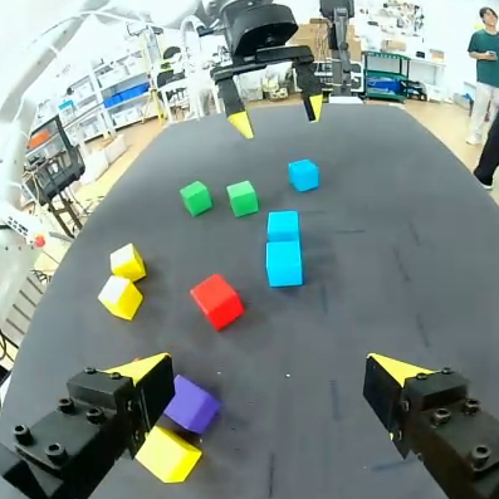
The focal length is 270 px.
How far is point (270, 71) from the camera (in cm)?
304.2
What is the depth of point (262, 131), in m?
0.517
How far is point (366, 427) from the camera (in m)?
0.155
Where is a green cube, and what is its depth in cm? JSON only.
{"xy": [240, 192], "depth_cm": 30.8}
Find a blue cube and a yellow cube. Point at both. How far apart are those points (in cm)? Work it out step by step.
Blue cube: pixel (285, 270), depth ≈ 23.1 cm
Yellow cube: pixel (121, 296), depth ≈ 22.0 cm
Difference in the image plane ≈ 15.8 cm
Depth difference = 23.1 - 22.0 = 1.1 cm
Straight-line distance = √(difference in the image plane² + depth difference²) = √(15.8² + 1.1²) = 15.8 cm
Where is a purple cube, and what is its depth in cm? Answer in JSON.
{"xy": [192, 406], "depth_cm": 15.1}
